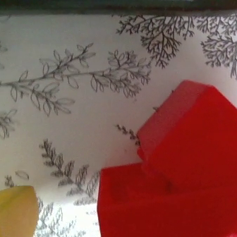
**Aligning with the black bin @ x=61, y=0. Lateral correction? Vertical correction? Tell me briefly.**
Roughly 2.4 cm to the left and 6.3 cm up.

